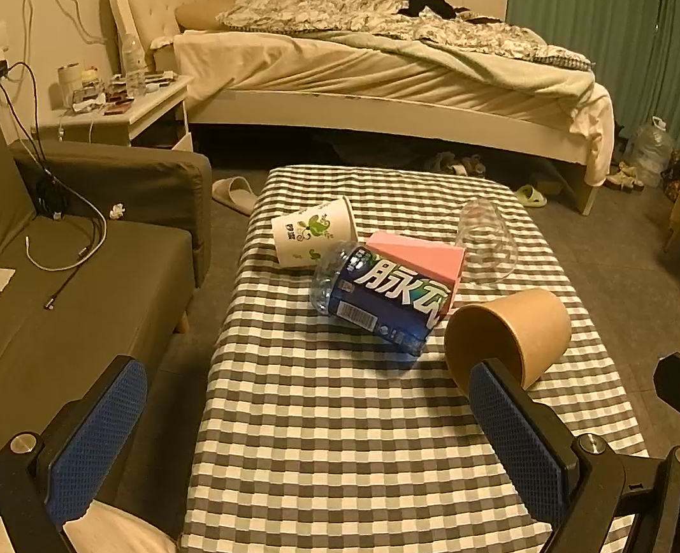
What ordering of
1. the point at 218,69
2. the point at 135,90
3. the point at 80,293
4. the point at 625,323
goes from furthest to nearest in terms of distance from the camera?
the point at 218,69, the point at 625,323, the point at 135,90, the point at 80,293

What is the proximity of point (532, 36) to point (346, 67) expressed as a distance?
1256 mm

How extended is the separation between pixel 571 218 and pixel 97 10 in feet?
7.217

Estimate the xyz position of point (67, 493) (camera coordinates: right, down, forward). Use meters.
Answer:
(-0.056, 0.048, 0.059)

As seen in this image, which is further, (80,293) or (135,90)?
(135,90)

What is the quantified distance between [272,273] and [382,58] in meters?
1.195

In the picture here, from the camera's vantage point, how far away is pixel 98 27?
105.5 cm

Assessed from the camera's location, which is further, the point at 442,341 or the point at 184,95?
the point at 184,95

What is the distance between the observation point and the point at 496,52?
1267mm

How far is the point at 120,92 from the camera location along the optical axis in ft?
3.251

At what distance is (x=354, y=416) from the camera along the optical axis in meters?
0.295

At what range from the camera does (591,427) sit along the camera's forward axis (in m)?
0.288

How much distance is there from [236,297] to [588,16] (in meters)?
3.467

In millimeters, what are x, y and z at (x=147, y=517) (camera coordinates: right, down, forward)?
(-367, 490, 605)

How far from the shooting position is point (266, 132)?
1707mm

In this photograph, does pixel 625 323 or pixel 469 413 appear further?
pixel 625 323

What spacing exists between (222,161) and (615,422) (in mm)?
1688

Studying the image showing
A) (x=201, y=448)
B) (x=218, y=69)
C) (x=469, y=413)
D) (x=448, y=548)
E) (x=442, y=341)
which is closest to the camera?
(x=448, y=548)

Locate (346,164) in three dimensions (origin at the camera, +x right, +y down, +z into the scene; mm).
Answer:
(32, -488, 1677)

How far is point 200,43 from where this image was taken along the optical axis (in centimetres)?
124.8

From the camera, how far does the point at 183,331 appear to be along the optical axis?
959 mm

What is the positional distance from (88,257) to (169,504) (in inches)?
21.03

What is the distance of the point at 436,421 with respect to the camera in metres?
0.296
